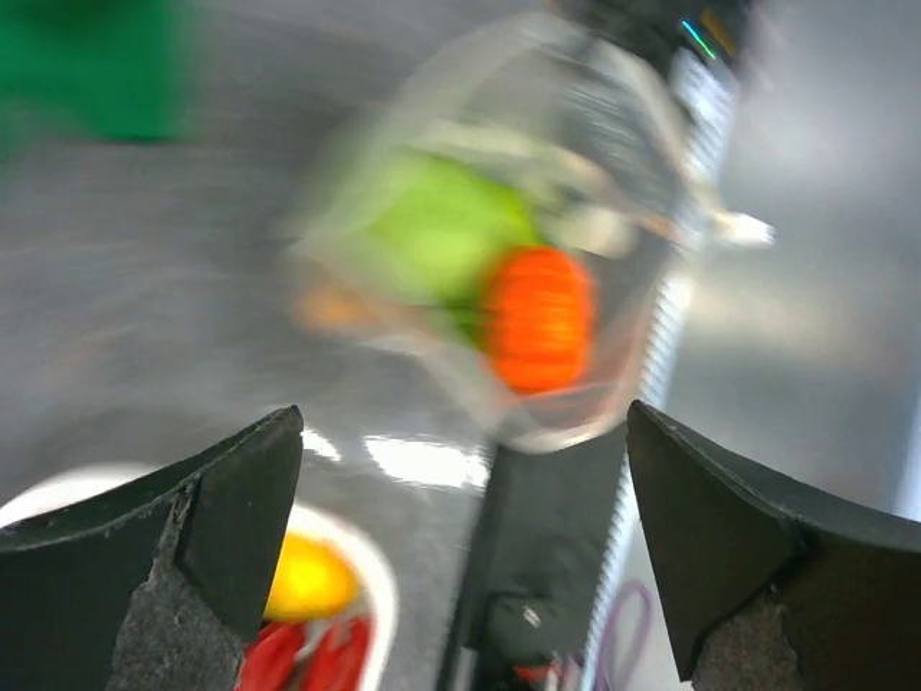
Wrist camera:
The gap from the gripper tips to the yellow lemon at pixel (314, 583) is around 27.5 centimetres.
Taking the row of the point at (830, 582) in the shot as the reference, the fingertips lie above it.
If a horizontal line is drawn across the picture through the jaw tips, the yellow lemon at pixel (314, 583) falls below it.
